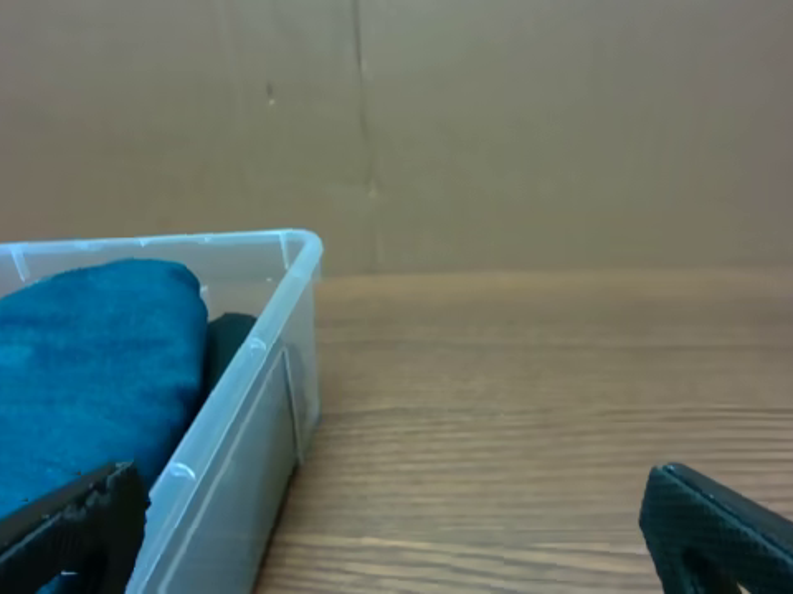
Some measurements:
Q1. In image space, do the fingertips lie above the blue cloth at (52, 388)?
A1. No.

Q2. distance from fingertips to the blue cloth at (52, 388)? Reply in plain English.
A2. Around 10 inches, I'd say.

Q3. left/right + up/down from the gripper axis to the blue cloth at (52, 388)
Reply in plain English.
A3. Go 7 inches left and 3 inches down.

